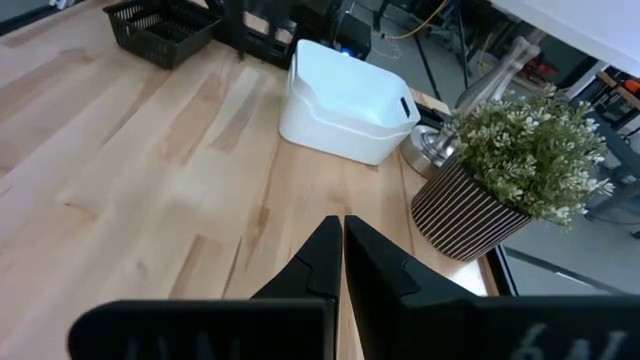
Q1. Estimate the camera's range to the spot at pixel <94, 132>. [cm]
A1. approximately 36.4cm

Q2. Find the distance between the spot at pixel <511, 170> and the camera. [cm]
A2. approximately 35.9cm

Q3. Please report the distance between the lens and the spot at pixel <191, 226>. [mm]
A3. approximately 334mm

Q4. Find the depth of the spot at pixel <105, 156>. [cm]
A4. approximately 34.8cm

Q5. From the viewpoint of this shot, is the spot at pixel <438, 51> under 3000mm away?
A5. no

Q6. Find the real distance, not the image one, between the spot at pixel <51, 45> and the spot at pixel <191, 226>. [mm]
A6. approximately 330mm

